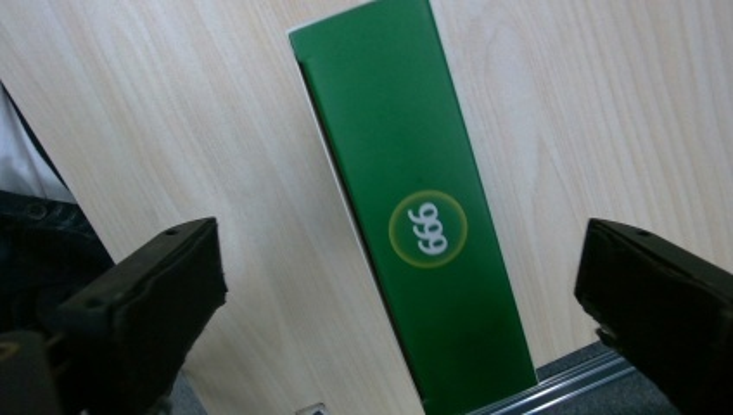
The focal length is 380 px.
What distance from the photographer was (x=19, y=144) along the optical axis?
242 mm

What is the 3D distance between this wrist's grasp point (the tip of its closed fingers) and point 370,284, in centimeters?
12.6

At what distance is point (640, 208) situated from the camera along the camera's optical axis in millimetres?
237

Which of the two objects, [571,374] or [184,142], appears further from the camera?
[571,374]

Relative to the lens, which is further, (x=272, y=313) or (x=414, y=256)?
(x=272, y=313)

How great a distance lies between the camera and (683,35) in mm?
220

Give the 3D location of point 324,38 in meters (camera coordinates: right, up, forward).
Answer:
(-0.008, 0.032, 0.071)

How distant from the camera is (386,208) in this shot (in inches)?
3.05

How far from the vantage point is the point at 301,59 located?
0.235ft

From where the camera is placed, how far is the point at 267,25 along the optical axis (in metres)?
0.200

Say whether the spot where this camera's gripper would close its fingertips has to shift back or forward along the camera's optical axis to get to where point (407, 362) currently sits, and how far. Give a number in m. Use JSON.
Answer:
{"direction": "back", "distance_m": 0.027}

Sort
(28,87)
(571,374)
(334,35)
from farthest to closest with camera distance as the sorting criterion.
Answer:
(571,374)
(28,87)
(334,35)

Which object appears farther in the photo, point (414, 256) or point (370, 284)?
point (370, 284)

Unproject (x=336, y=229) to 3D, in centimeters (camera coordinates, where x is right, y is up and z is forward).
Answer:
(-1.7, -1.2, 22.3)

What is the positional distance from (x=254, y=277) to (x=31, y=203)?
0.163 metres

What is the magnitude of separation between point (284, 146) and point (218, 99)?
43 mm

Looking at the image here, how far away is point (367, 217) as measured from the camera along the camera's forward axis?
0.078 meters

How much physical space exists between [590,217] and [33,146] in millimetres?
364

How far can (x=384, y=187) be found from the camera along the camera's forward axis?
0.251ft

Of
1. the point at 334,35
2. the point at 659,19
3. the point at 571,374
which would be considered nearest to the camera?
the point at 334,35

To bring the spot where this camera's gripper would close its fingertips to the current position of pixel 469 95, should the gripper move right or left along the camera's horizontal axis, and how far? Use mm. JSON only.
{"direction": "right", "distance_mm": 51}

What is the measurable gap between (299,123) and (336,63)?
0.471ft

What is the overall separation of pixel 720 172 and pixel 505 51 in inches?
6.40

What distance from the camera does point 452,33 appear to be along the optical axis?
209 mm

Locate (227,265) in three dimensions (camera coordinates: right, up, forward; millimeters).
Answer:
(-82, -34, 222)

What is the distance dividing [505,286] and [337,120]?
50 millimetres

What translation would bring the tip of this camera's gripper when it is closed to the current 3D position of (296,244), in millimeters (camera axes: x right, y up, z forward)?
(-50, -14, 111)
